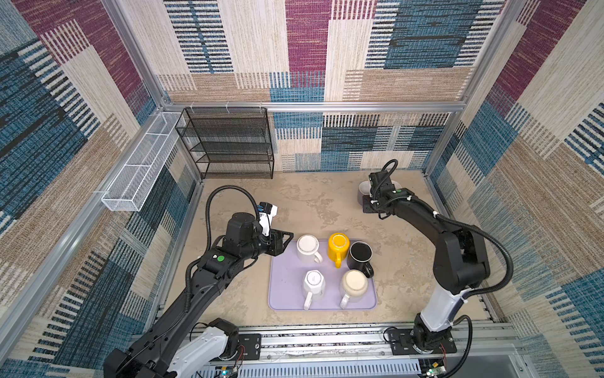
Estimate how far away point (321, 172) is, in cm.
126.7
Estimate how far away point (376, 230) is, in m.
1.022
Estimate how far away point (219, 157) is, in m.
1.194
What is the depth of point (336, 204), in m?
1.109
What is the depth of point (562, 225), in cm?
61.5
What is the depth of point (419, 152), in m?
1.190
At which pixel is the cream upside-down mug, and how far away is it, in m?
(354, 282), 0.788 m
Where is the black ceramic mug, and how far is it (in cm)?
(360, 252), 84.8 cm
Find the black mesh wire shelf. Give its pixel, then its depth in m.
(224, 142), 1.126 m
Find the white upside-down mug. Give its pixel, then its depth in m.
(307, 246), 0.886 m
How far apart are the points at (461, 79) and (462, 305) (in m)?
0.820
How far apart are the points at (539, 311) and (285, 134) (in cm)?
106.8
